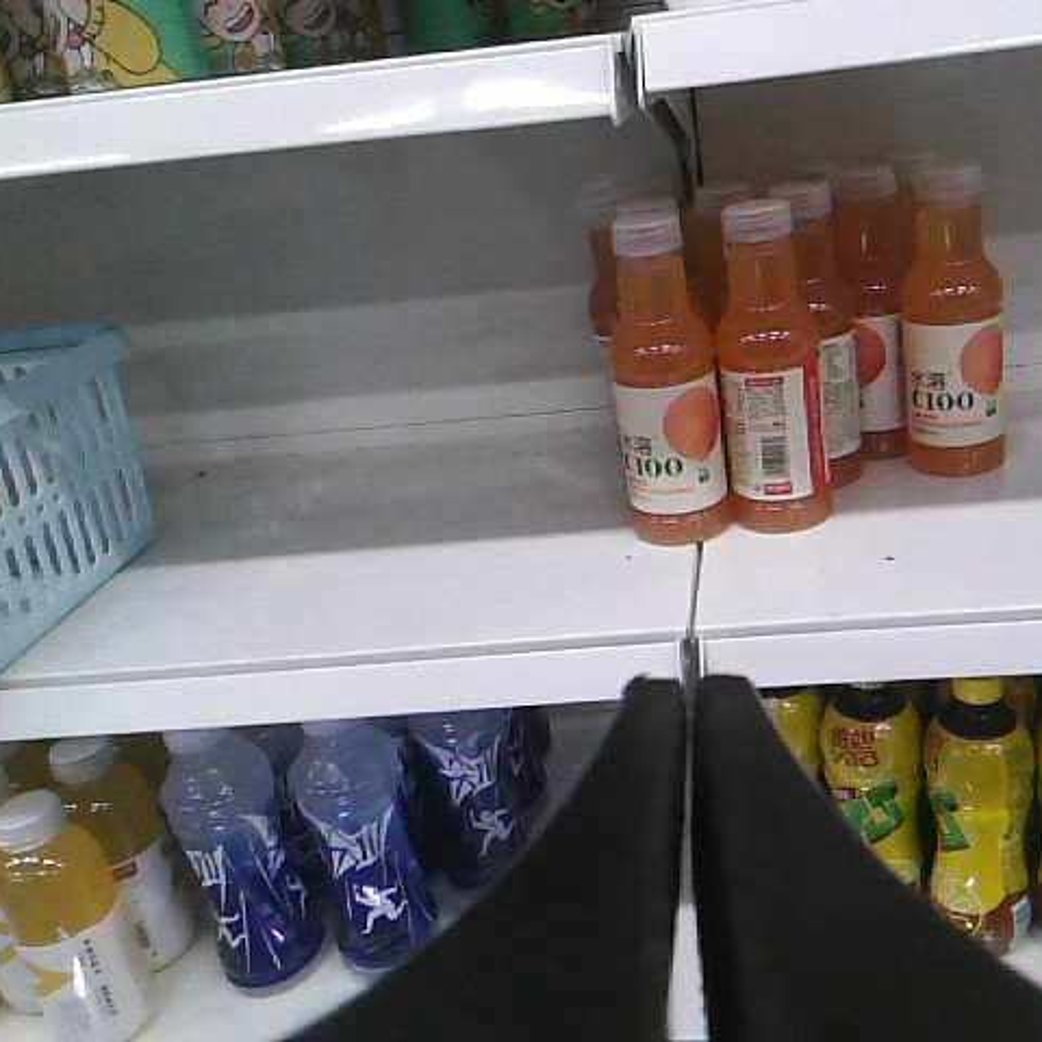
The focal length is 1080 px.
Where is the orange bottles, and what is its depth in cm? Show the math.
Location: (743, 359)
Edges: (755, 198), (783, 531)
Span in the image = √((783 − 755)² + (531 − 198)²) = 334 px
Physical span ≈ 19.9 cm
Distance from the camera = focal length × physical span ÷ span in the image = 1080 × 19.9 ÷ 334 = 64.3 cm
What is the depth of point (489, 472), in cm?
82.4
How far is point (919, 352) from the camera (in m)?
0.70
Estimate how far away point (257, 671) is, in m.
0.59
